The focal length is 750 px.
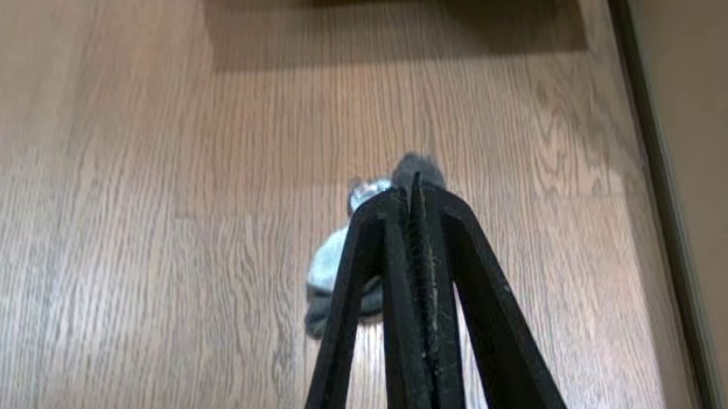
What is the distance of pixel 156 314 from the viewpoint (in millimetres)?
755

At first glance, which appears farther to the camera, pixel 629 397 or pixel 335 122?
pixel 335 122

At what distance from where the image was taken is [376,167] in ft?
2.699

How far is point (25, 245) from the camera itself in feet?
2.600

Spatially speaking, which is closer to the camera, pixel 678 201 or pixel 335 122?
pixel 678 201

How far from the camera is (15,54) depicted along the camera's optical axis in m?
0.903

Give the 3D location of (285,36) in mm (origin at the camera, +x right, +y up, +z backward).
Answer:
(-98, 203, -906)

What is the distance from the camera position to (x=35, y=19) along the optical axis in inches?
36.48

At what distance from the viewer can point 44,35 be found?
0.915m

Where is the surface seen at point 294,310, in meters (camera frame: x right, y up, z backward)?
(-0.073, -0.105, -0.752)

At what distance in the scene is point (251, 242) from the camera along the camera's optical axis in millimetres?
786

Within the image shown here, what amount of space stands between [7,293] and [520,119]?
582 millimetres

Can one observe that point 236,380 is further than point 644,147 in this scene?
No

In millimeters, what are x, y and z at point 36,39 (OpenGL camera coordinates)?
(-404, 204, -913)

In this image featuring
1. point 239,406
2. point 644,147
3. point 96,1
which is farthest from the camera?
point 96,1

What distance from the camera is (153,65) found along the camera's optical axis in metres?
0.891

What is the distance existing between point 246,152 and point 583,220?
1.217 ft

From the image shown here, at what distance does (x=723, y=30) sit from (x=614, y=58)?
252 mm

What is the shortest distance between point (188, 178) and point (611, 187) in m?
0.457

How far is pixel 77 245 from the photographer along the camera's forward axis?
2.593 ft

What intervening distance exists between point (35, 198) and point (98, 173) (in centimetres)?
7.3

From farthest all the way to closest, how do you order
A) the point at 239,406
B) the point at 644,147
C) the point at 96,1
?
the point at 96,1 → the point at 644,147 → the point at 239,406

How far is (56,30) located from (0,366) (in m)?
0.419
